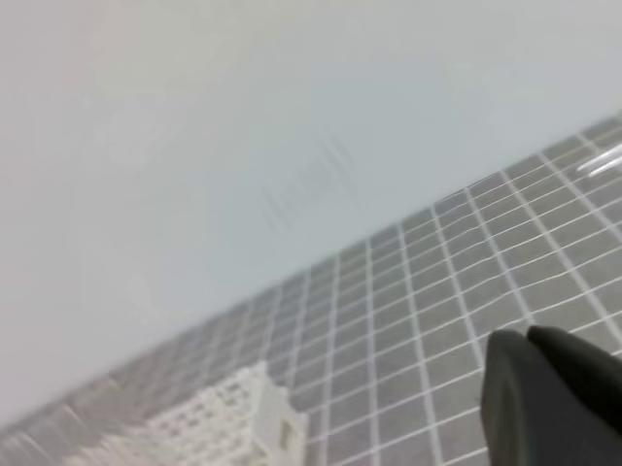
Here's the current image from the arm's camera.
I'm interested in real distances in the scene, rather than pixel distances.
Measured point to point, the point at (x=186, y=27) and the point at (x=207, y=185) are 20 centimetres apart.
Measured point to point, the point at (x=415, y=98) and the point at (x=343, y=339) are 31 centimetres apart.
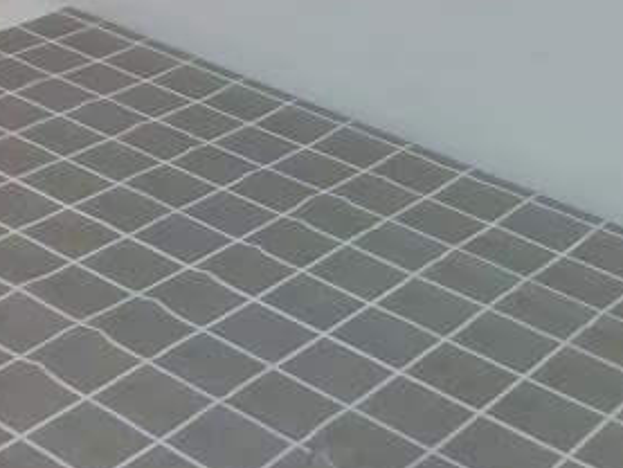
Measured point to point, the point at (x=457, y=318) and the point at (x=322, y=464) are 14 centimetres apart.
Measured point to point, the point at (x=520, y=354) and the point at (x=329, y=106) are 28 centimetres apart.
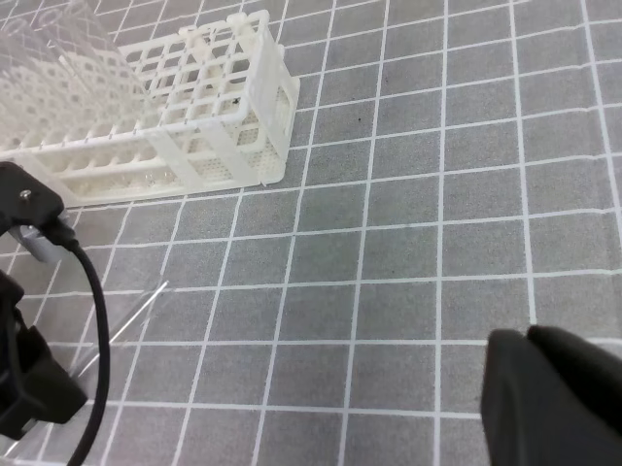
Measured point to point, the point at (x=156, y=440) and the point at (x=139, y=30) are 40 centimetres apart.
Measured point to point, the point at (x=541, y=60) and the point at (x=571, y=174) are 9 centimetres apart.
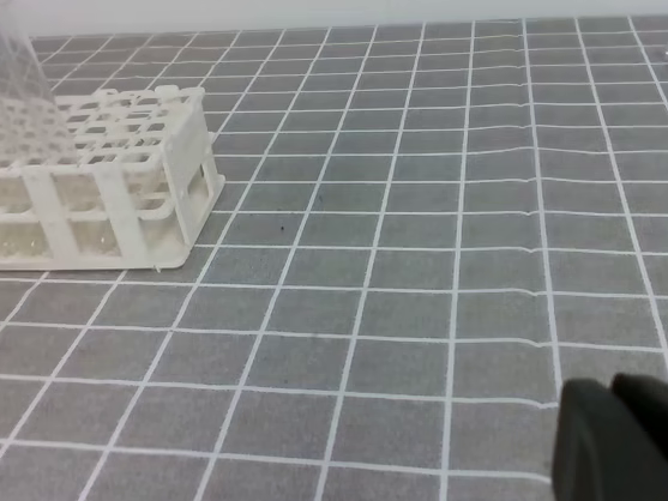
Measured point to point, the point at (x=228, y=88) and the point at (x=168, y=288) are 27 centimetres apart.
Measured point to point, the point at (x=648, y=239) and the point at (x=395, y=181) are 15 centimetres apart.
